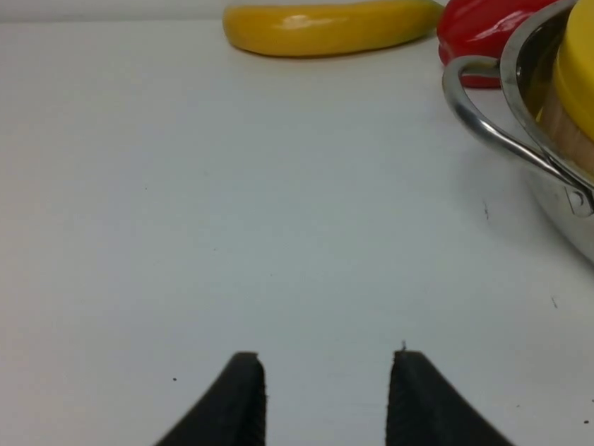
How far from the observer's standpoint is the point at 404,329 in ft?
0.981

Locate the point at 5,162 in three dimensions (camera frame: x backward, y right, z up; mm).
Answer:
(-412, -184, 38)

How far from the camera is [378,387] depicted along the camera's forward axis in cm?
27.5

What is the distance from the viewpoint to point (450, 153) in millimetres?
405

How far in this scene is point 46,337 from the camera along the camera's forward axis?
30.0cm

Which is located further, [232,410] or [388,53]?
[388,53]

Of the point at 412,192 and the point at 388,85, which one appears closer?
the point at 412,192

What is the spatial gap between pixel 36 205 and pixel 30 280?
65 mm

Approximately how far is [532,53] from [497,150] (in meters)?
0.102

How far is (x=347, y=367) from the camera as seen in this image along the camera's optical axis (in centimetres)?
28.4

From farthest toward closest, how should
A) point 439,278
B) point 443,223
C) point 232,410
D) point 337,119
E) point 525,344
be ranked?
point 337,119
point 443,223
point 439,278
point 525,344
point 232,410

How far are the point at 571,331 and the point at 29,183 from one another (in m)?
0.316

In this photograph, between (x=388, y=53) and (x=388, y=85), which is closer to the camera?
(x=388, y=85)

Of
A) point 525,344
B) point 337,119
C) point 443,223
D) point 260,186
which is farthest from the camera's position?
point 337,119

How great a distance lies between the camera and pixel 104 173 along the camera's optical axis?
0.398m

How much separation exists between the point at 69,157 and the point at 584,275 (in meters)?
0.313

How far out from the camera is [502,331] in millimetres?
298

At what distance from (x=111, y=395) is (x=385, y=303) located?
13.3cm

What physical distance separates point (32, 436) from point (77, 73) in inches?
12.51

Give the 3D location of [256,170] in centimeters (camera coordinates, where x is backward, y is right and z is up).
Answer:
(-39.5, -2.5, 3.2)

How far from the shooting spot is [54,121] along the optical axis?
0.447m

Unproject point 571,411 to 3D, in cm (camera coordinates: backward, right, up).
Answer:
(-26.6, 11.6, -8.0)

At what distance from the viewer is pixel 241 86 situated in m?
0.474
